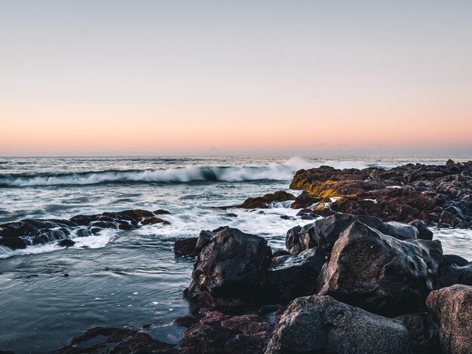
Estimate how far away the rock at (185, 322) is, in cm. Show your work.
Endpoints: (173, 321), (198, 321)
Physical span ≈ 37.3 cm
Span in the image = 198 − 173 = 25 px
Focal length ≈ 360 px
Distance from the camera = focal length × physical span / span in the image = 360 × 37.3 / 25 = 537.1 cm
